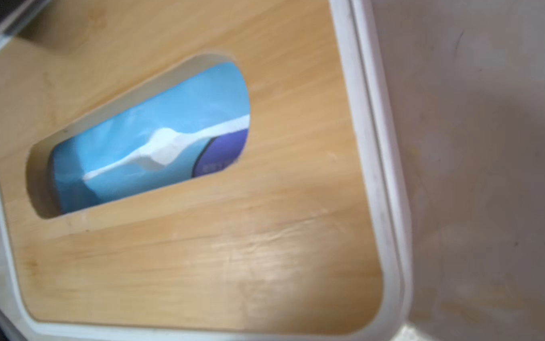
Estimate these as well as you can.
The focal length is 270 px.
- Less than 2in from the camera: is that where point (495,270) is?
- Nope
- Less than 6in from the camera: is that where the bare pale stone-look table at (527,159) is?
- Yep
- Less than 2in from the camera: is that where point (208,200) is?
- Nope
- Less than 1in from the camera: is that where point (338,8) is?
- Nope
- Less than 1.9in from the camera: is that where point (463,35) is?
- Nope
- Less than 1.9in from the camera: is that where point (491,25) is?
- Nope
